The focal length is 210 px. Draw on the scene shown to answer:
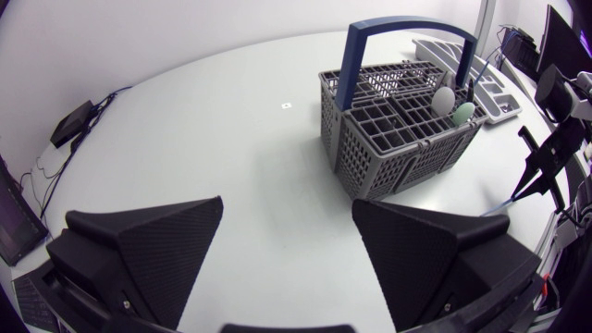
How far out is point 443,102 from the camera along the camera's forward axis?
0.185 m

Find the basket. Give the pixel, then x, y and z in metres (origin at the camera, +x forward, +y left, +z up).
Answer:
(406, 129), at (0.184, -0.119, 0.021)

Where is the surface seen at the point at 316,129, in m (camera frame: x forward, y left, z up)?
(0.359, -0.051, 0.036)

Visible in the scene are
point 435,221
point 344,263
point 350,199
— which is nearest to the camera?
point 435,221

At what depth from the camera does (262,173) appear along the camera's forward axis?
1.026ft

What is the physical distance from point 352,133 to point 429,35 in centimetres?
104.0

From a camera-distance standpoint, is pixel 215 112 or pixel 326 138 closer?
pixel 326 138

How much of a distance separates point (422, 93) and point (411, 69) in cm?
6.0

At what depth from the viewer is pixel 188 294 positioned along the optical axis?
0.064 metres

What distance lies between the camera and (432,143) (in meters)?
0.171

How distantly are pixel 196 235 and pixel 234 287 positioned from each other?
188 mm

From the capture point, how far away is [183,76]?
0.554 metres

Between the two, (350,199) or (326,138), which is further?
(326,138)

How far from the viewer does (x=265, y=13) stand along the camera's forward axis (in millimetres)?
575

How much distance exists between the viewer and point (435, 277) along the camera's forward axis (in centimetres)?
4.2

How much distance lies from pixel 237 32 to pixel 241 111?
37.3 cm

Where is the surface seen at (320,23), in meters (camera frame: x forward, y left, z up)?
(0.651, -0.120, 0.460)

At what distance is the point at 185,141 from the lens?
0.374 meters
